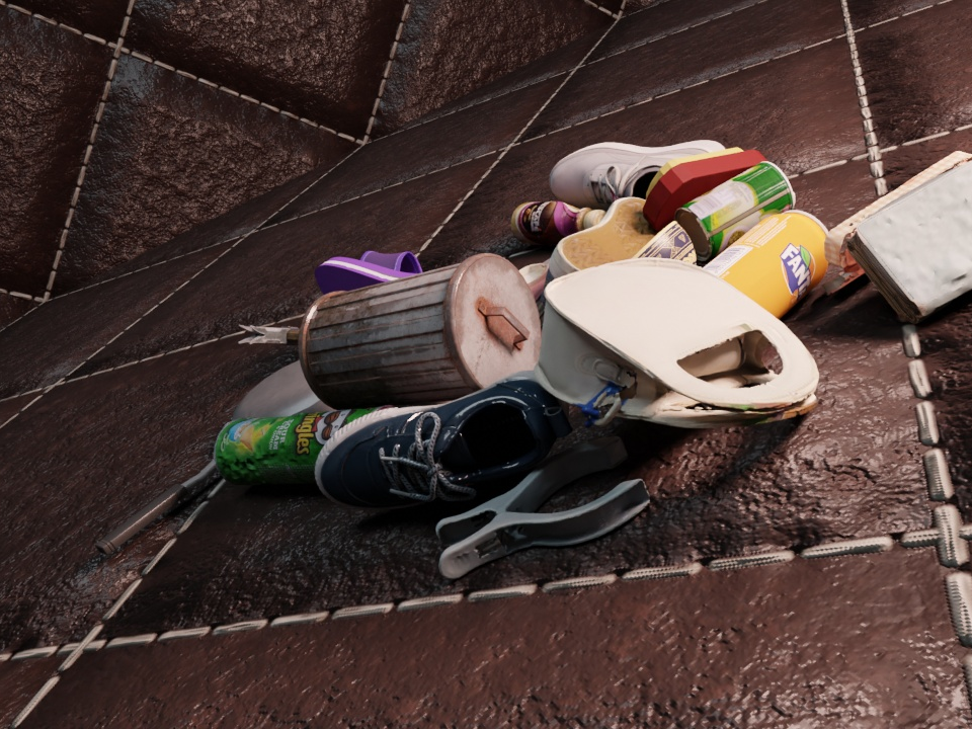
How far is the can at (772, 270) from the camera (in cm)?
84.3
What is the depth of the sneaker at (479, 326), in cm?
100.1
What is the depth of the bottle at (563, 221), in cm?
125.3
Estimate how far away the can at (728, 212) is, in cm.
103.5
